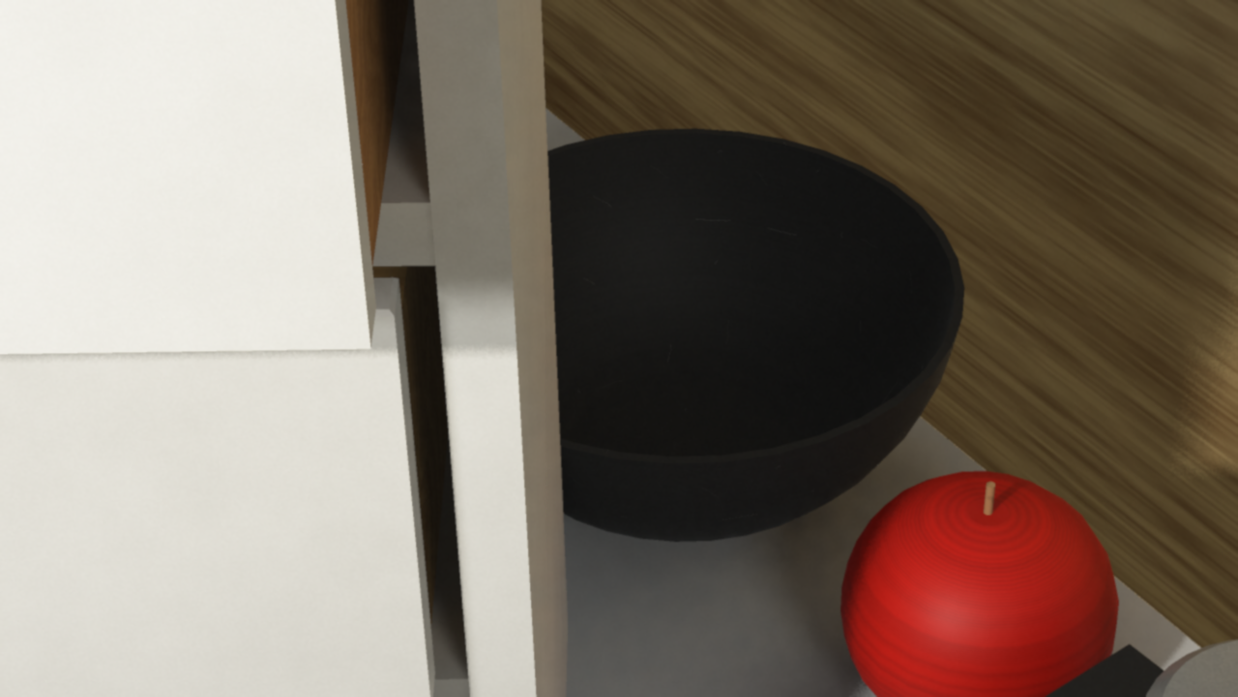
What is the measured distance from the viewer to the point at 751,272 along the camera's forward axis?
0.848 m

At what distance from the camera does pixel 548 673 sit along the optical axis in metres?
0.608

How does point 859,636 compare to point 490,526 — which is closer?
point 490,526

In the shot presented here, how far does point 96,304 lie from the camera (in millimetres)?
414

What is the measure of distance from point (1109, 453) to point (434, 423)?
0.500 metres

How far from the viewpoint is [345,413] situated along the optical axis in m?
0.475

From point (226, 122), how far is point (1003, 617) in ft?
1.110

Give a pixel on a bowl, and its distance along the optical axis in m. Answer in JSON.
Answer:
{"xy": [735, 328], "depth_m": 0.847}

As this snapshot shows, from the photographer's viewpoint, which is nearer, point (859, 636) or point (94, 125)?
point (94, 125)

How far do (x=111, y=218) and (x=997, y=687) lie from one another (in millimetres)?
345

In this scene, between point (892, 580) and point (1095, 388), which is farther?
point (1095, 388)

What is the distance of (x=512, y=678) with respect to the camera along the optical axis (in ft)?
1.760

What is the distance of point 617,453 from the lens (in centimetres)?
70.5

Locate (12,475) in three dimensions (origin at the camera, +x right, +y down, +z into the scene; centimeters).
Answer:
(-12.1, 2.5, 48.5)

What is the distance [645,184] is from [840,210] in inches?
2.73

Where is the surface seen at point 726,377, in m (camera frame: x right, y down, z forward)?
(0.037, 0.010, 0.839)

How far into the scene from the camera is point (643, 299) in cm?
85.0

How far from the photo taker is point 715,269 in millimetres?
851
